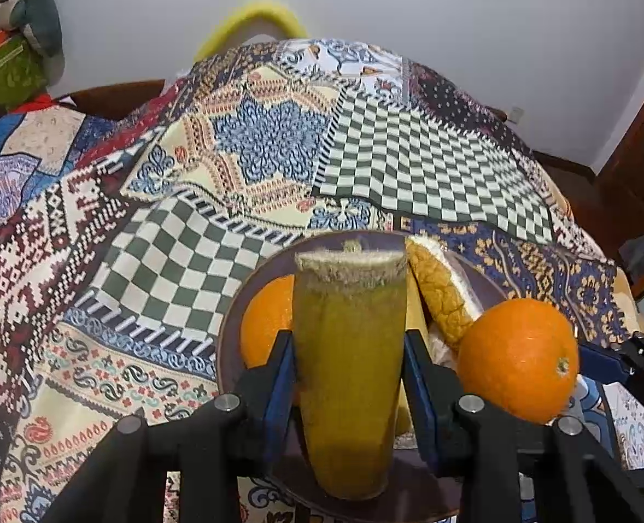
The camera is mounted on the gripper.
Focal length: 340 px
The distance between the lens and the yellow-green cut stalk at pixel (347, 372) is 9.4cm.
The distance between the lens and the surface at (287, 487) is 12.4cm.
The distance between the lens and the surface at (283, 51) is 40.0cm.
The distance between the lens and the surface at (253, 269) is 22.0cm.
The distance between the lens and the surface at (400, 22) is 102.5cm.
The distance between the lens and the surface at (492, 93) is 128.2cm.
